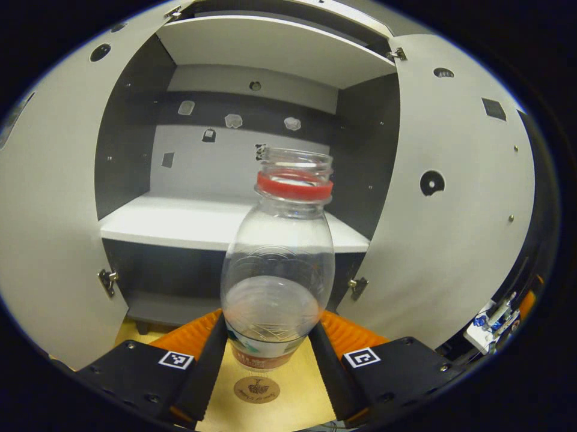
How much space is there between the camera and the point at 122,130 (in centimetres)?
20.7

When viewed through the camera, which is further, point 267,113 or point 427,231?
point 267,113

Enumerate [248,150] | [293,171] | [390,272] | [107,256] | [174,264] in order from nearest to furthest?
[293,171], [107,256], [390,272], [174,264], [248,150]

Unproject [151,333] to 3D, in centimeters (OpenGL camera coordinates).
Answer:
(-31.7, -32.6, -28.7)

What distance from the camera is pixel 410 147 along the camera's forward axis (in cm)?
25.7

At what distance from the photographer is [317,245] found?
0.275 ft

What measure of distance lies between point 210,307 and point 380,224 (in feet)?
1.23

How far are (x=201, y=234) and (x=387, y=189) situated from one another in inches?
12.91

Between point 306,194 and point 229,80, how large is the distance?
53.4 cm

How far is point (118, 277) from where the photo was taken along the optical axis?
20.5 cm

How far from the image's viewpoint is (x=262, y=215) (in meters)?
0.08

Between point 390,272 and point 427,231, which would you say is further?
point 390,272

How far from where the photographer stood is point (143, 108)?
10.08 inches

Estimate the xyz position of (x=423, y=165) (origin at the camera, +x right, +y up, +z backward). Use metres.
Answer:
(0.212, 0.088, -0.236)

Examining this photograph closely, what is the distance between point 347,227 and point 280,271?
0.37 meters

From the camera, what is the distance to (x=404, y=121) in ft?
0.85

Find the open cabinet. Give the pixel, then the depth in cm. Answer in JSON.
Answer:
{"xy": [193, 219], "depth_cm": 29.5}

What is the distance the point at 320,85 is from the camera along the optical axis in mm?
463

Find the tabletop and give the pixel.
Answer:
(268, 414)
